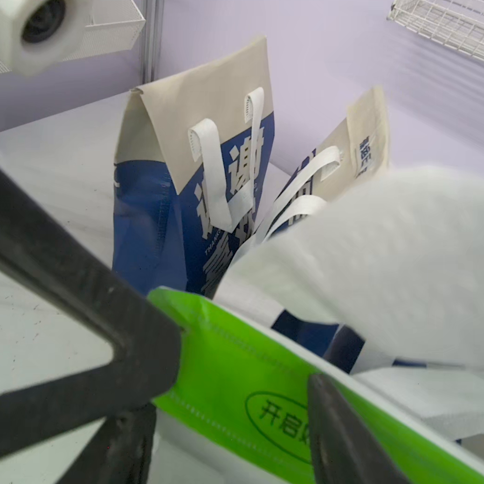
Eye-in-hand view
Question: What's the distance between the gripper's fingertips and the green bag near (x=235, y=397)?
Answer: Around 0.3 centimeters.

